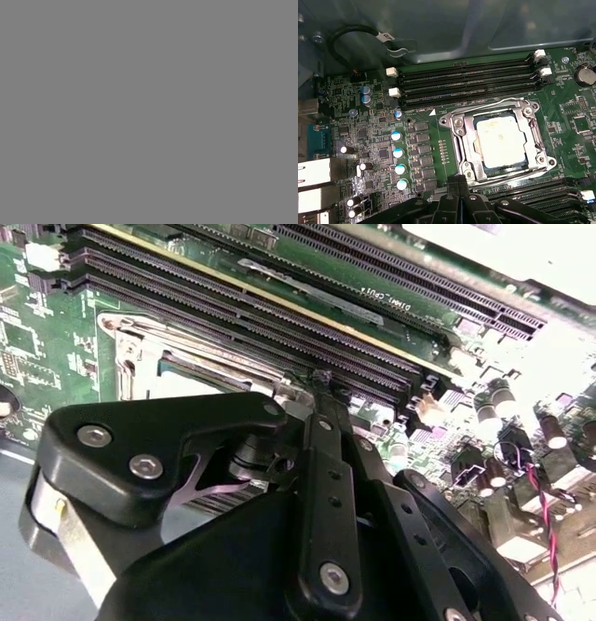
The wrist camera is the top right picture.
Prompt: I'd like to know the distance between the point at (x=370, y=33) and the socket near (x=499, y=138).
Response: Roughly 0.137 m.

Prompt: At what distance from the camera does the socket near (x=499, y=138) appear?
Response: Roughly 0.168 m.

Prompt: Depth of the silver cover near (x=471, y=140) from the viewer?
Response: Roughly 0.167 m.

